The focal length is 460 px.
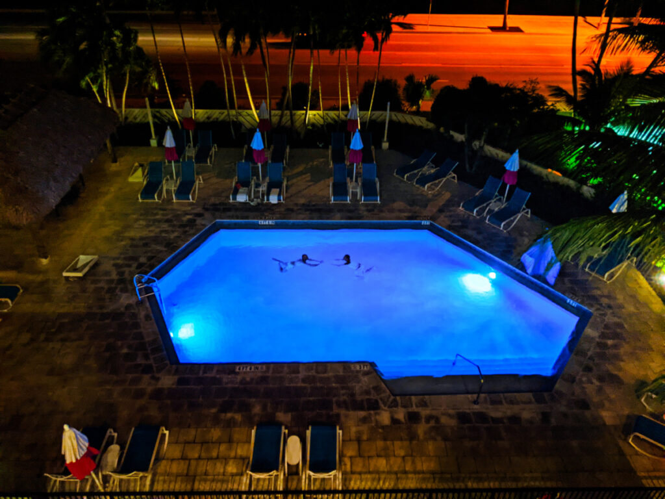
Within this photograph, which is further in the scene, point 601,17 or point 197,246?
point 601,17

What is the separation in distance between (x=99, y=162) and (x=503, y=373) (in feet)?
47.4

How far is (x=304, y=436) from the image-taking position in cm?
791

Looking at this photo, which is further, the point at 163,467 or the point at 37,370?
the point at 37,370

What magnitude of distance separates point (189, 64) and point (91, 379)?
766 inches

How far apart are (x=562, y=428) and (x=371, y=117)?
1369cm

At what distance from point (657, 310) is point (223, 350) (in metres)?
9.88

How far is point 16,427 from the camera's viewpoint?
786 centimetres

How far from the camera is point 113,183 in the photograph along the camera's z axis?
14938 millimetres

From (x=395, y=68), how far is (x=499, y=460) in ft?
68.3

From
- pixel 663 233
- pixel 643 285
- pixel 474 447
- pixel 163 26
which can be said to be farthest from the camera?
pixel 163 26

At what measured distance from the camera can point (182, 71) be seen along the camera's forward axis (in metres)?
22.8

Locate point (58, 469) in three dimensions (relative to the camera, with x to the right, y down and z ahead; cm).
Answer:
(-431, 347, 731)

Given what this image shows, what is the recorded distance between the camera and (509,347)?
10570 mm

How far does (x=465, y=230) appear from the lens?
1317 centimetres

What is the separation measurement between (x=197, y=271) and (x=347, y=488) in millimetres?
7232

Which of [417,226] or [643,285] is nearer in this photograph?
[643,285]

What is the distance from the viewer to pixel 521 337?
10.8 meters

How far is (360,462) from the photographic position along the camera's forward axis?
7551mm

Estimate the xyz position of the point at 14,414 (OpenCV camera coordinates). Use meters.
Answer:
(-5.53, 2.86, 8.07)

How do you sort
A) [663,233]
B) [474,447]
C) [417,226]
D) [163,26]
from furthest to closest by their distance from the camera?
[163,26], [417,226], [474,447], [663,233]

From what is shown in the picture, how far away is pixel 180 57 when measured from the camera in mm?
24234

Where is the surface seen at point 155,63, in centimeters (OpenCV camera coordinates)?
(-877, -919, 2298)
